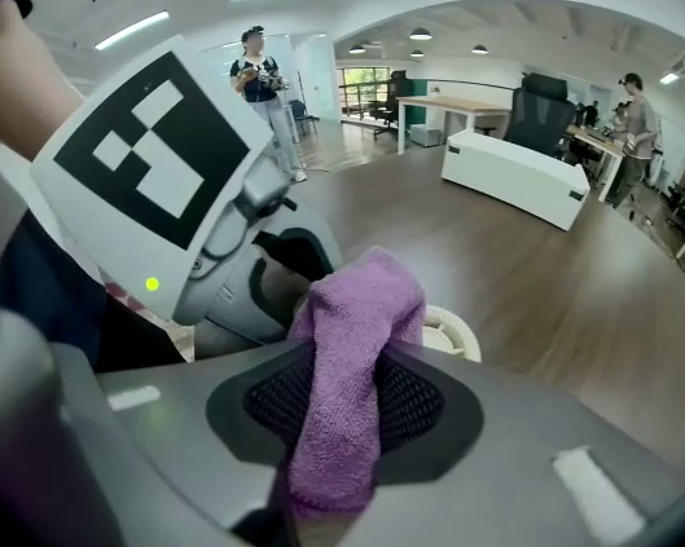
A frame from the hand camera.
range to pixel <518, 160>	20.5 cm
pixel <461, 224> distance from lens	24.4 cm
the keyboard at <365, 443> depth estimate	not in view
